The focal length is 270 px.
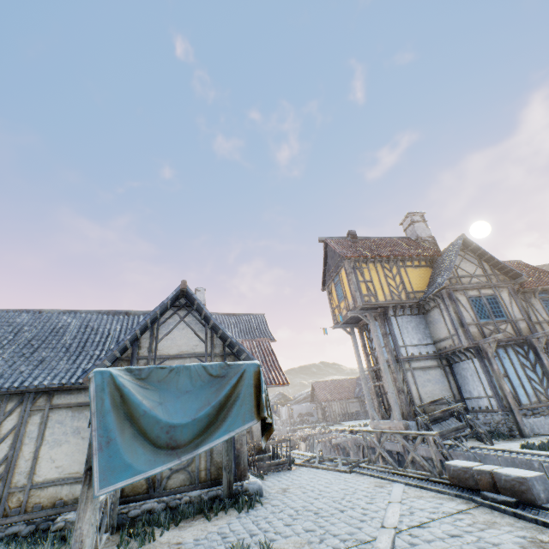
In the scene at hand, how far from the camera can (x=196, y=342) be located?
950 cm

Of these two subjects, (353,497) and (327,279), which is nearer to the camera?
(353,497)

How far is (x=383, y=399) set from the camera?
16.7 meters

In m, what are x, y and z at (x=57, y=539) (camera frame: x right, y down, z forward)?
(-4.66, 5.71, 5.91)

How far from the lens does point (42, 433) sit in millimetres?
7309

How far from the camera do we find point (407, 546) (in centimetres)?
422

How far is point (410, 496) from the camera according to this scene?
20.8 feet

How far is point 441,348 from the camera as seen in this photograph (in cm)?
1520

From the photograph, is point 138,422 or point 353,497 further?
point 353,497

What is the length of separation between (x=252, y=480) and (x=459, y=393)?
1250cm

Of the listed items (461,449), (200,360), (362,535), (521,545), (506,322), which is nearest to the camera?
(521,545)

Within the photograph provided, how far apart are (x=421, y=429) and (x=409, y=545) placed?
10.0m

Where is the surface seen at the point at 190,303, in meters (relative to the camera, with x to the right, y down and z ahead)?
(-3.09, 1.05, 10.03)

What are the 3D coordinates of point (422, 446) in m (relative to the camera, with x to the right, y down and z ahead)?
(6.67, 7.75, 12.37)

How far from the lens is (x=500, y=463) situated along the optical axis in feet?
29.0

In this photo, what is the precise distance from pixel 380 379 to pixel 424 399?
2.91 meters

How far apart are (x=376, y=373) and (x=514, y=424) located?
264 inches

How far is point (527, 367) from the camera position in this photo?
13.3 m

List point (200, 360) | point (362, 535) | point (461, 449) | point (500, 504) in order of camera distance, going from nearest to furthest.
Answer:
point (362, 535) → point (500, 504) → point (200, 360) → point (461, 449)

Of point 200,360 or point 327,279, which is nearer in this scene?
point 200,360

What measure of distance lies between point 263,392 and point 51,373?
6.54 meters

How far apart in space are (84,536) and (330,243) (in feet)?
57.3

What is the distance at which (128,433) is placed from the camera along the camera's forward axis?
184 inches
